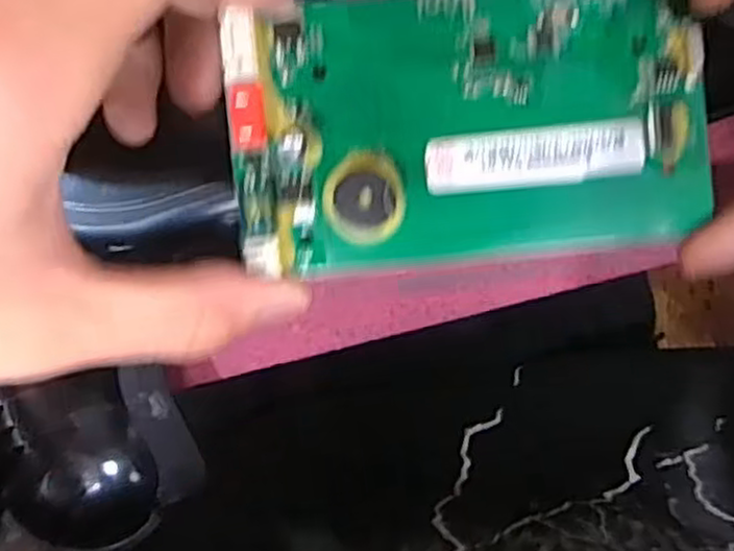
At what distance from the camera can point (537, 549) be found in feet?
0.976

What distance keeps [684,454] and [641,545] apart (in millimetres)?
63

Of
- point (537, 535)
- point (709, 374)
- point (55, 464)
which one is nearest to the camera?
point (55, 464)

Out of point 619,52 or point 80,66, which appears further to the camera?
point 619,52

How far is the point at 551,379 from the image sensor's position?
1.284ft

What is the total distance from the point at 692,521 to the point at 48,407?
25.2cm

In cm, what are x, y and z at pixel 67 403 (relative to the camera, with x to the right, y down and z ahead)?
(-9.1, 3.9, 23.8)

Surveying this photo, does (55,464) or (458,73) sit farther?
(55,464)

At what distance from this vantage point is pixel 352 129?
0.171 metres

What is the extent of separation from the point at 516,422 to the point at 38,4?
1.040ft

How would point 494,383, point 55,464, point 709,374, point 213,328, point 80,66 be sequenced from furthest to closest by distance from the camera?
1. point 494,383
2. point 709,374
3. point 55,464
4. point 213,328
5. point 80,66

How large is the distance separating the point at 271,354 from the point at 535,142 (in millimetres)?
111

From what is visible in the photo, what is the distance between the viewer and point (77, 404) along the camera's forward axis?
239mm

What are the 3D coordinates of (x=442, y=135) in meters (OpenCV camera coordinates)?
(0.017, -0.032, 0.171)

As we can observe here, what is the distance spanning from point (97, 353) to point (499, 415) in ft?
0.890

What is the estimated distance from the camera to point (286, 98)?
17.0 centimetres

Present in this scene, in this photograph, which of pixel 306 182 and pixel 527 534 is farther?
pixel 527 534

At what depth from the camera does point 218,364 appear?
238 millimetres

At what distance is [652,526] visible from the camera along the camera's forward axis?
1.012 feet

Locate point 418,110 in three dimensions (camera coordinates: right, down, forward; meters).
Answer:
(0.012, -0.037, 0.171)

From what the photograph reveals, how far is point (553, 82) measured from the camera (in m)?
0.171

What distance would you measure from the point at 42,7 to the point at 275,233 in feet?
0.216

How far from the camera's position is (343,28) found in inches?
6.68
